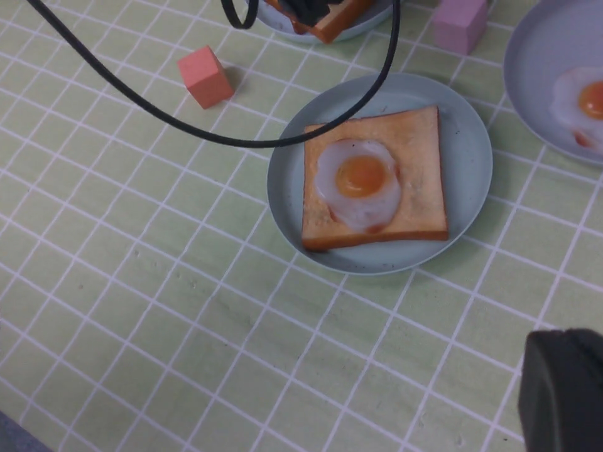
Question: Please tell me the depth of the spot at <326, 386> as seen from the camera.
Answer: About 422 millimetres.

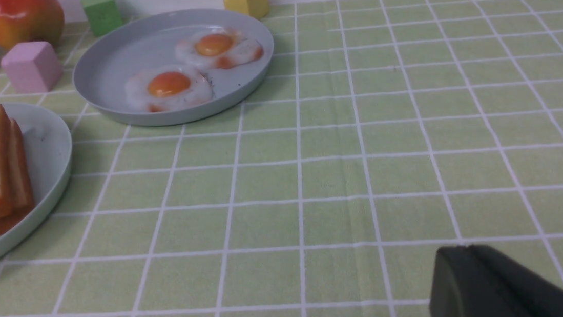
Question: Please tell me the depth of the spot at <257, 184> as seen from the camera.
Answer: About 332 millimetres.

